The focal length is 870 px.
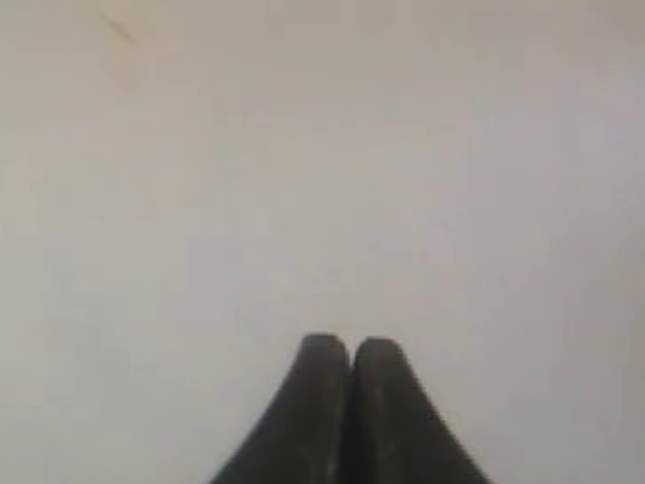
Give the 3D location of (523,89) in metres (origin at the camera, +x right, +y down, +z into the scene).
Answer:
(0.074, -0.056, 0.316)

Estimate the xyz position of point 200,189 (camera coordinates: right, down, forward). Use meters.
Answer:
(-0.043, -0.019, 0.309)

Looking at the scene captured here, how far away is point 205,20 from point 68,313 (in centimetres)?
11.8

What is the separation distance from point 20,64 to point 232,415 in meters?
0.150

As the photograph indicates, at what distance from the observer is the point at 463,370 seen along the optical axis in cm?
29.1

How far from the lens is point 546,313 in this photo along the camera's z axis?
0.295m

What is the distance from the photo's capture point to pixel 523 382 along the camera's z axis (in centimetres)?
28.9

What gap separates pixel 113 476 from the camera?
11.19 inches

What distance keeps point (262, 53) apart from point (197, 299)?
3.72 inches

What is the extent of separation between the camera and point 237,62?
1.052 ft

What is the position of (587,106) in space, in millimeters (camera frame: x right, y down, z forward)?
(97, -50, 314)

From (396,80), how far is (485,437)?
0.424ft

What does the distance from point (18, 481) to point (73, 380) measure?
1.32 inches

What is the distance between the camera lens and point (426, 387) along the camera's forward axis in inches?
11.42

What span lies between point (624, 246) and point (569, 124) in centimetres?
4.8

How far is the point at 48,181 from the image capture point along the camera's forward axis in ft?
1.014

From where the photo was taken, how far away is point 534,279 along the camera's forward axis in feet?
0.979

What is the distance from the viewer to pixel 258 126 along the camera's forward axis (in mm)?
315
